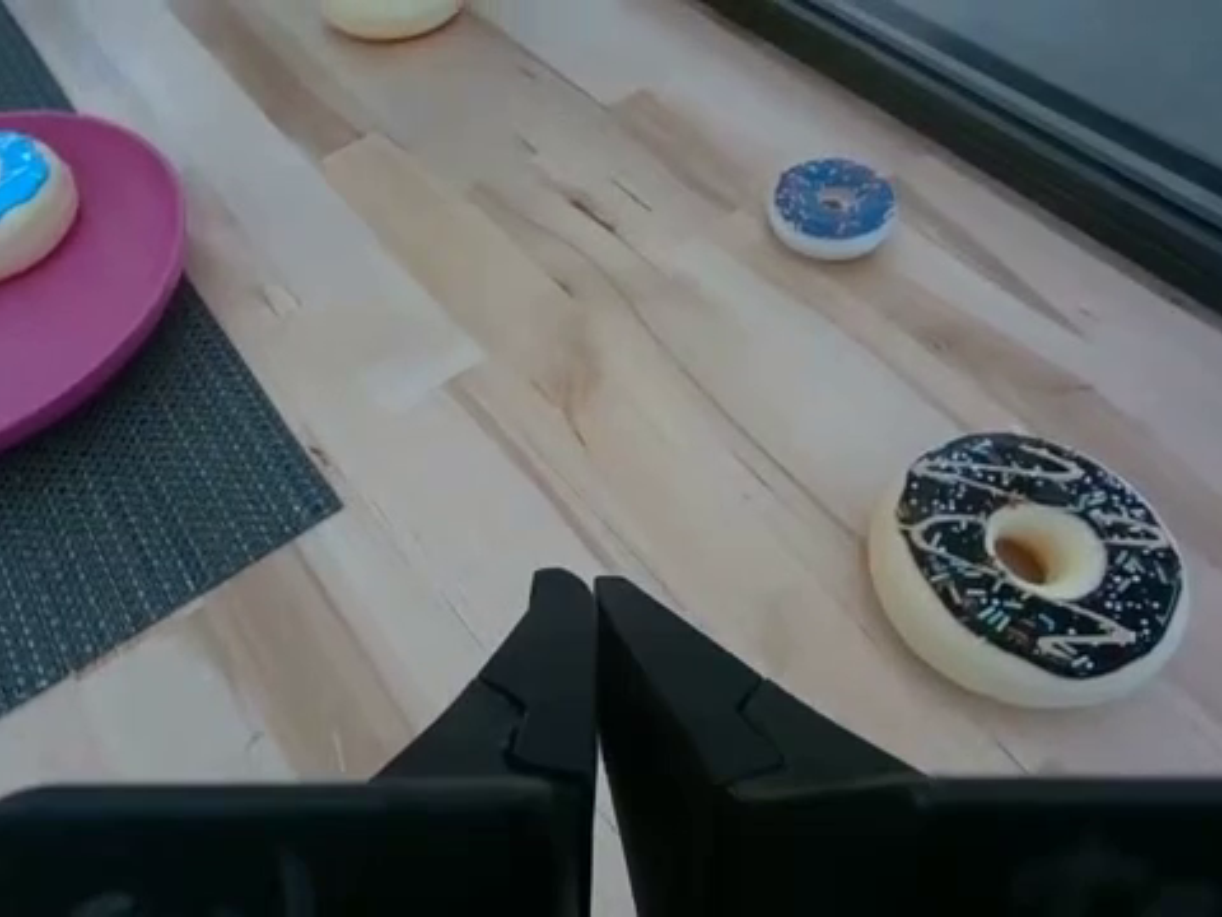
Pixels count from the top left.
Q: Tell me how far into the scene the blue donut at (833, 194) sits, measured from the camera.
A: 332 millimetres
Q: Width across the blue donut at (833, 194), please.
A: 46 millimetres
